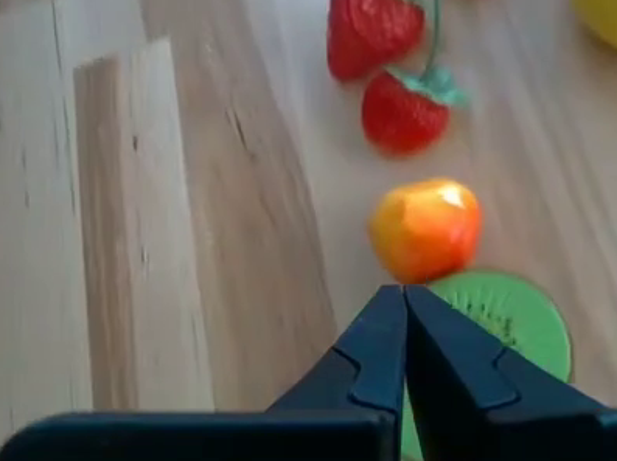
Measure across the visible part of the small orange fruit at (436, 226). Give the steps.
Actual span ≈ 3.1 cm
Endpoints: (373, 248), (481, 212)
Apparent span = sqrt((481 - 373)^2 + (248 - 212)^2) = 114 px
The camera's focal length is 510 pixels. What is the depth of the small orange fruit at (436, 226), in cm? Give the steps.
Depth = focal length * actual span / apparent span = 510 * 3.1 / 114 = 13.9 cm
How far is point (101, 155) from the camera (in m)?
0.192
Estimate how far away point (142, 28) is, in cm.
20.2
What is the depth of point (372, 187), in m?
0.167
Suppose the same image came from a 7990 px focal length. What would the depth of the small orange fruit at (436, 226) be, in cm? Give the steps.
Depth = focal length * actual span / apparent span = 7990 * 3.1 / 114 = 217.3 cm
